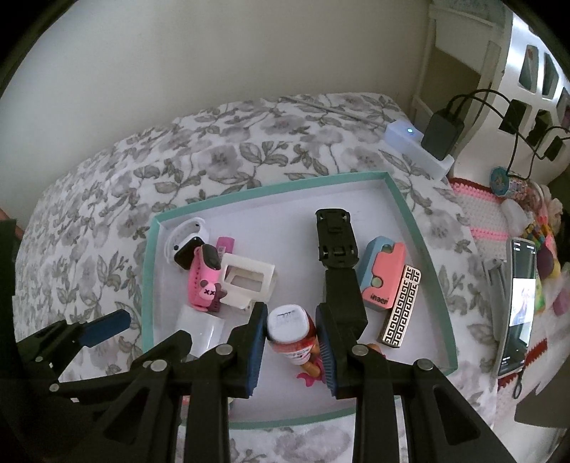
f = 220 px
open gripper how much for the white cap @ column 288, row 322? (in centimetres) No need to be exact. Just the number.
2

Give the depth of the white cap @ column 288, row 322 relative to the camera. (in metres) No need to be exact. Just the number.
0.10

